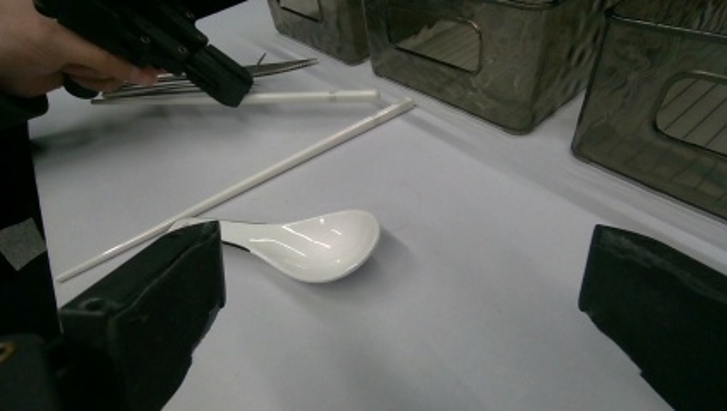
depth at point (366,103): 11.2 inches
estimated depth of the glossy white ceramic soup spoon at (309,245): 7.3 inches
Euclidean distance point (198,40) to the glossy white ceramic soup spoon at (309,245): 7.3 inches
